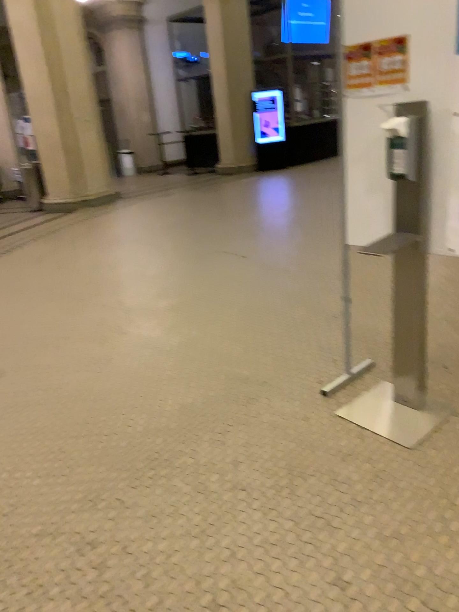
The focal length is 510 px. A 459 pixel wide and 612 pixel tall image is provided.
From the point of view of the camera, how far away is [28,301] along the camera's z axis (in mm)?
4520

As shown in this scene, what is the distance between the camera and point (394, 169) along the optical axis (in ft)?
6.64

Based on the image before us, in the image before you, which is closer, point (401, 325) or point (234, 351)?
point (401, 325)

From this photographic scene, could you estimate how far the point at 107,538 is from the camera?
1.82 m

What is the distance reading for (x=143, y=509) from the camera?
1.93 meters

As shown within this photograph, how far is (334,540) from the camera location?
1.70 meters

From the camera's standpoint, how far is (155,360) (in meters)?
3.12

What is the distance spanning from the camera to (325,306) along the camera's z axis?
3699mm

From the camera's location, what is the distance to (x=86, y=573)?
168cm

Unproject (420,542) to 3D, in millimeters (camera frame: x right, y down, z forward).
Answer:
(628, 795, 1657)

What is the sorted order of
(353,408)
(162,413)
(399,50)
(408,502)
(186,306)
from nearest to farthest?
1. (408,502)
2. (399,50)
3. (353,408)
4. (162,413)
5. (186,306)

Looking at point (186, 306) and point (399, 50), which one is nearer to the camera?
point (399, 50)

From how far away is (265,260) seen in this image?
15.9ft

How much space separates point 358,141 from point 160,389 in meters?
1.62

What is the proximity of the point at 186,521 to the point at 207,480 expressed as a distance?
8.8 inches

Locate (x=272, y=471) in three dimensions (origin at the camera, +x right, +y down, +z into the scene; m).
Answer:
(0.18, 0.70, 2.06)

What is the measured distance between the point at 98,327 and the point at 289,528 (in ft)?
7.78

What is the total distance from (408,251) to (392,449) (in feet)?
2.71

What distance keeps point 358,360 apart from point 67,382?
1693 millimetres

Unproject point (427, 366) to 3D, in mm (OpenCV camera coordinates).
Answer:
(1079, 359, 2744)

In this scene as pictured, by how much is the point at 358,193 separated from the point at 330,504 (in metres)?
1.30

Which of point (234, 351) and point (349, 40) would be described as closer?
point (349, 40)

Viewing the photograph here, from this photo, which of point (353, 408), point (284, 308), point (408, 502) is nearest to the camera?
point (408, 502)
